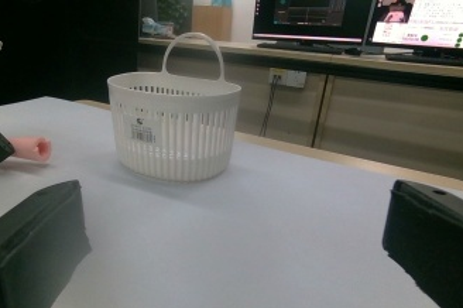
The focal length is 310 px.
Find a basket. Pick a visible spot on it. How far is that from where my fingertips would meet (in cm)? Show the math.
Where the fingertips would meet: at (229, 186), depth ≈ 11.2 cm
Basket: at (175, 125), depth ≈ 31.5 cm
Forward = object depth − fingertip depth = 31.5 − 11.2 = 20.3 cm
Right of the fingertips ≈ -3.9 cm
Down from the fingertips ≈ -5.1 cm
Straight-line distance = √(forward² + right² + down²) = √(20.3² + (-3.9)² + (-5.1)²) = 21.3 cm
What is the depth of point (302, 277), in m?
0.228
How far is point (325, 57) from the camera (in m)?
1.340
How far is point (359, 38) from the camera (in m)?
1.551
